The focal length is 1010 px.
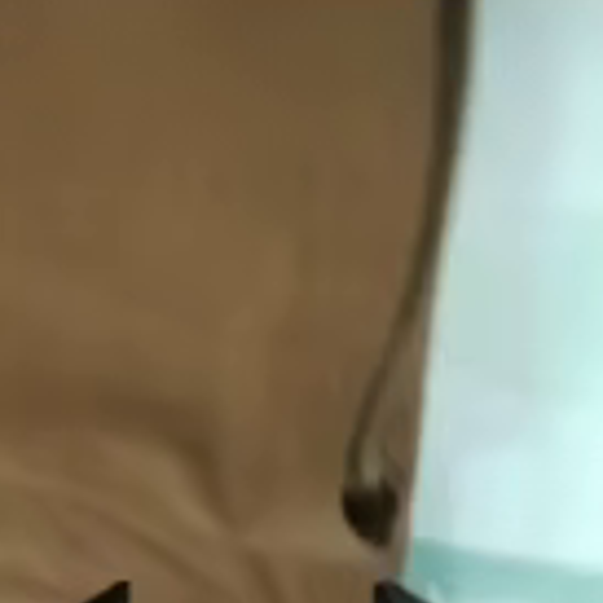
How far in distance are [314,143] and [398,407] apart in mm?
61

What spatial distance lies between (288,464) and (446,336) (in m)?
0.054

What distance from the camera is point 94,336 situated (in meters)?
0.237

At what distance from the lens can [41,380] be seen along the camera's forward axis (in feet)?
0.819

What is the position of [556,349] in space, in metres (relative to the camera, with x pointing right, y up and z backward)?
(0.050, -0.010, -0.201)

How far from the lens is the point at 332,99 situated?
190 millimetres

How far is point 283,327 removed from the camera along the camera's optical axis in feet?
0.717

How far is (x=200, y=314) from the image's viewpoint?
224 millimetres

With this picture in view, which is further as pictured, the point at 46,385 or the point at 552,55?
the point at 46,385

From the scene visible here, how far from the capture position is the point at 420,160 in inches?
7.51

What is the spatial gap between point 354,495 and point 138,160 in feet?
0.300

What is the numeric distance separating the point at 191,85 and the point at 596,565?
0.135 meters

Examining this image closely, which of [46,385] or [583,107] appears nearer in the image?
[583,107]

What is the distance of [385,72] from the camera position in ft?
0.607

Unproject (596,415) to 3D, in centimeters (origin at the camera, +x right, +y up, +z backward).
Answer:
(5.9, -2.3, -20.6)

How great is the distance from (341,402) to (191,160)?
2.44 inches

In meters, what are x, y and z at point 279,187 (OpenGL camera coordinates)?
(-0.004, 0.022, -0.202)

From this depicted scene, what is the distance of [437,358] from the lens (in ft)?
0.691

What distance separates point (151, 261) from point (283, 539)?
7.9 cm

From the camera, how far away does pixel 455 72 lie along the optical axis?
181 mm
